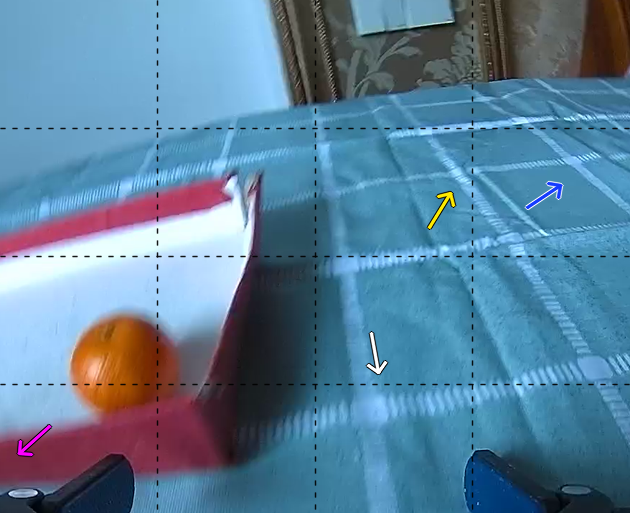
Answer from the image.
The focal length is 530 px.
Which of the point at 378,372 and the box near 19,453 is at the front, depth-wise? The box near 19,453
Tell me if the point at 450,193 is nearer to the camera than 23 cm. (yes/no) No
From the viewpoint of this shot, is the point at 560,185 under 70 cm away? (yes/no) Yes
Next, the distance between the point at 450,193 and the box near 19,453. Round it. 28 cm
